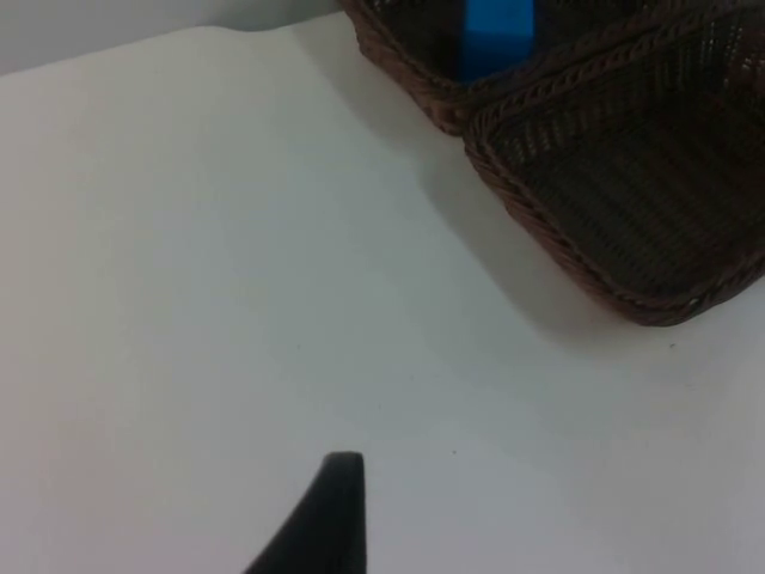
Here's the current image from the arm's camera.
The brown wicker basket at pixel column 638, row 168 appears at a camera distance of 0.53 m.
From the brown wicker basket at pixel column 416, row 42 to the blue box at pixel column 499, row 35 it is 0.10 m.
